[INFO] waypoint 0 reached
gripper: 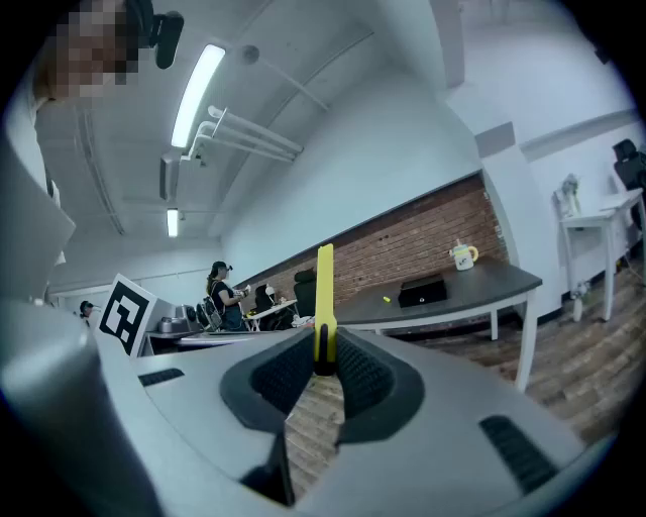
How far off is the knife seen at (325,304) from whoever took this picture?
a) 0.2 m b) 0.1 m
b) 0.1 m
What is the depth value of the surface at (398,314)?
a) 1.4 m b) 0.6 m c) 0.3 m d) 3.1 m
b) 0.6 m
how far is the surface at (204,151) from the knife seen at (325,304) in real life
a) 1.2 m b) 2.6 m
b) 2.6 m
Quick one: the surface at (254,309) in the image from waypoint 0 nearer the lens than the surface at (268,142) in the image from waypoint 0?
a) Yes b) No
b) No
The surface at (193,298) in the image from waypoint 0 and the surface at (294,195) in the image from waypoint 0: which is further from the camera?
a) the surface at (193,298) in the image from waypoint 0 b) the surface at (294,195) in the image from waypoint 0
a) the surface at (193,298) in the image from waypoint 0
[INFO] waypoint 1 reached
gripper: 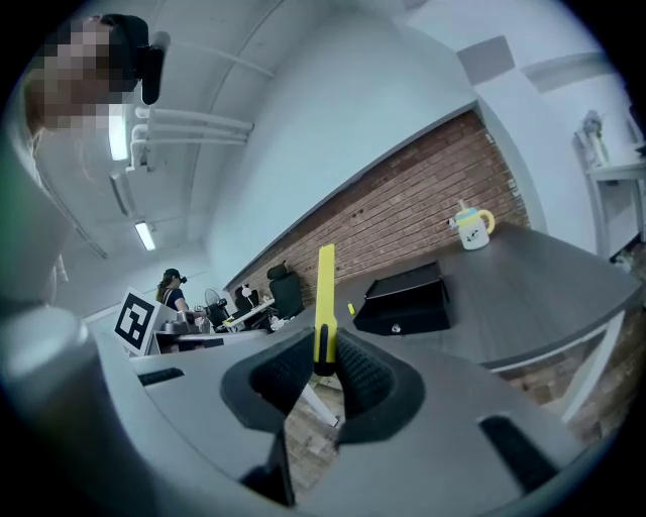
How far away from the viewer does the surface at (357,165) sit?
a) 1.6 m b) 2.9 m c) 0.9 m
c) 0.9 m
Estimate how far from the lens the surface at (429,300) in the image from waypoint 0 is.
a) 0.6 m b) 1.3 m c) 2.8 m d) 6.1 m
a) 0.6 m
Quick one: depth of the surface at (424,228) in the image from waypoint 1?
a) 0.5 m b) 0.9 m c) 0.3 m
b) 0.9 m
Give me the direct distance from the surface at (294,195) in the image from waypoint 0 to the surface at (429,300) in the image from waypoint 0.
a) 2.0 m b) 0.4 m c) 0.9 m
a) 2.0 m
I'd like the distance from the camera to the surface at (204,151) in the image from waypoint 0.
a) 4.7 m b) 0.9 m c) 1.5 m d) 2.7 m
c) 1.5 m
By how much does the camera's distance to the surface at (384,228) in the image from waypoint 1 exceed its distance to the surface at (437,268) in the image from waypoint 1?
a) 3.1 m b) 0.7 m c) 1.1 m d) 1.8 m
b) 0.7 m
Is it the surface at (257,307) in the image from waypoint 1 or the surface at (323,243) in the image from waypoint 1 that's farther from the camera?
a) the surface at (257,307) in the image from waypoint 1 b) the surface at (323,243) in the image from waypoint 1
a) the surface at (257,307) in the image from waypoint 1
